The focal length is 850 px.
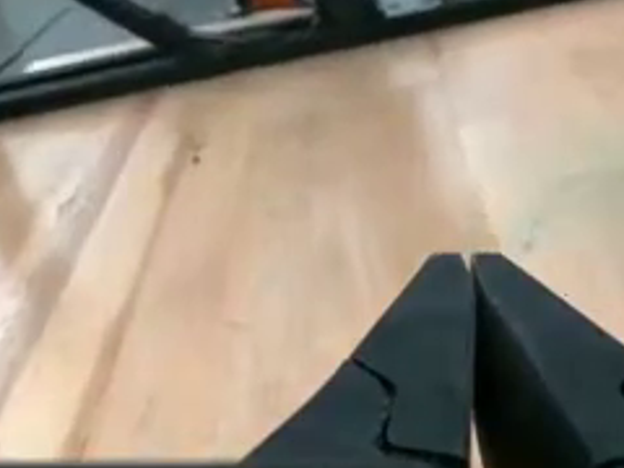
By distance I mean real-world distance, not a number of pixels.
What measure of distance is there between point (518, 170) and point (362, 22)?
12.62 inches

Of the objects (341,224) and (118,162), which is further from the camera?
(118,162)

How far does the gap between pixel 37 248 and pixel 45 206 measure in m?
0.064

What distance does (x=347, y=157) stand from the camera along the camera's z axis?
0.553 metres

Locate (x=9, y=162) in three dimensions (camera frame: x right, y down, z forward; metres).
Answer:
(-0.243, -0.059, 0.698)

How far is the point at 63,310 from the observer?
1.541ft

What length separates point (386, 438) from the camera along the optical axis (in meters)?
0.062

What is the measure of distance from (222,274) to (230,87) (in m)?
0.323

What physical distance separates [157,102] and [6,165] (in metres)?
0.135

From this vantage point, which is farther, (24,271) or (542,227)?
(24,271)

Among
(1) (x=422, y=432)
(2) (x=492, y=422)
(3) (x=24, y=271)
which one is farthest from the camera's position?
(3) (x=24, y=271)

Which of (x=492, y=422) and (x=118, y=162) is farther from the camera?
(x=118, y=162)

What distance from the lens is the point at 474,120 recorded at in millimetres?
555

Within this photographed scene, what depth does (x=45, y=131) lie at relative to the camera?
0.751 m

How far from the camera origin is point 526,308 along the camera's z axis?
0.087 meters

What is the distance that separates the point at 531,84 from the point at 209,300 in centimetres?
29.1

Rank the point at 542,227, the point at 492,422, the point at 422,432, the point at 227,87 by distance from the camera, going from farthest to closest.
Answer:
the point at 227,87
the point at 542,227
the point at 492,422
the point at 422,432

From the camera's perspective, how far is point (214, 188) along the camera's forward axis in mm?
562

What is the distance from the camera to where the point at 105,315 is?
453 millimetres

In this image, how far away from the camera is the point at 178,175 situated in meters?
0.594

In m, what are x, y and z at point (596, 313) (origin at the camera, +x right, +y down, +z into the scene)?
(0.122, 0.034, 0.354)

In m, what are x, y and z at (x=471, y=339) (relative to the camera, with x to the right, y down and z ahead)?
(0.015, 0.010, 0.081)

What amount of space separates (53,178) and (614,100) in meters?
0.409
